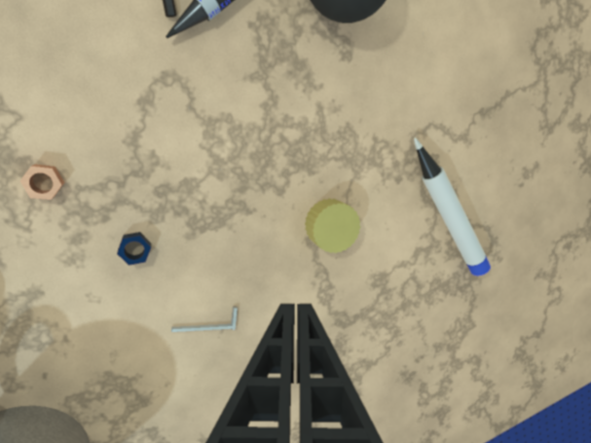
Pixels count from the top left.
distance to the marker at (452,212) minus distance to the point at (38,191) = 9.1 cm
deeper object, the point at (536,404) vs the nut at (130,257) = the point at (536,404)
line length the hex key at (210,327) to the point at (514,195) = 29.2 cm
the cap at (332,225) camera depth = 31.4 cm
